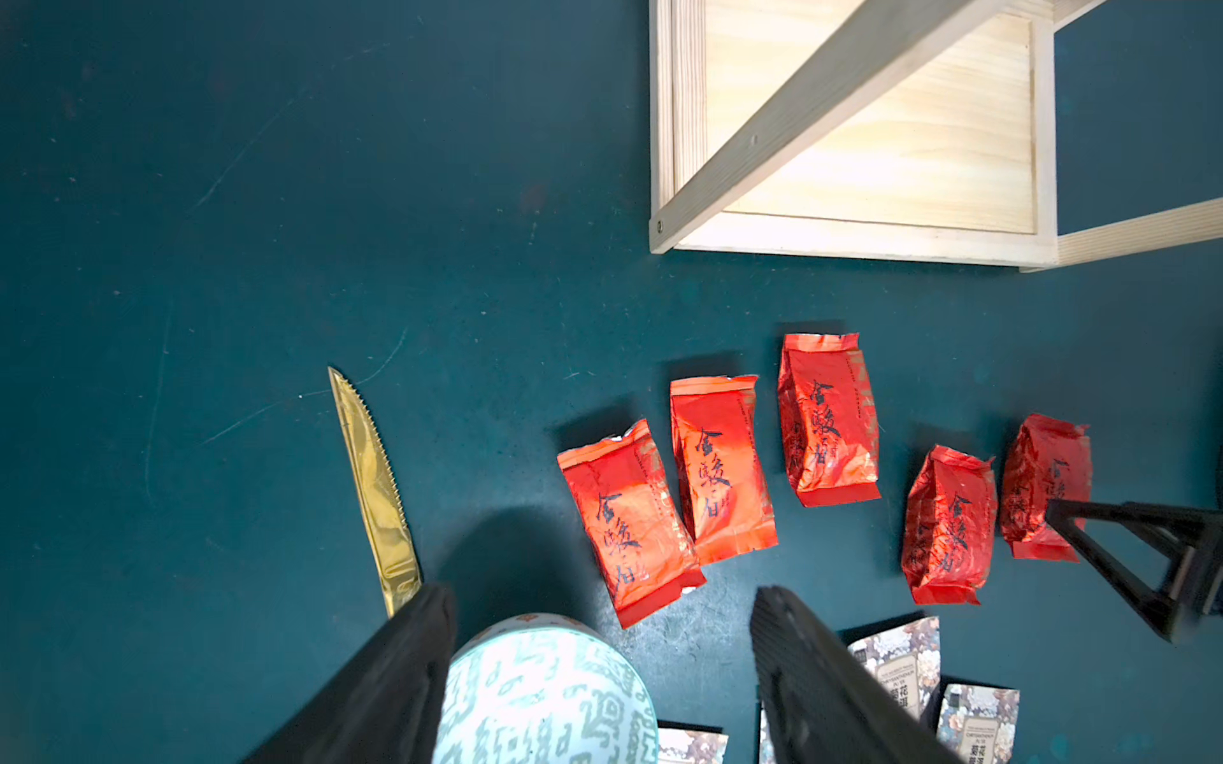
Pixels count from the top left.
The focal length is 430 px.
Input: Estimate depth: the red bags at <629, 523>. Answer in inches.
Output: Approx. 9.1in.
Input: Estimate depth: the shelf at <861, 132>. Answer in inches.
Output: Approx. 10.8in.
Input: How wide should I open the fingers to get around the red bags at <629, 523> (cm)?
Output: Approx. 4.8cm.
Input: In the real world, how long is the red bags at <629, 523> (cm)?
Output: Approx. 9.3cm.
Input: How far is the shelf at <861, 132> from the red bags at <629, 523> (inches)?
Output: Approx. 10.6in.
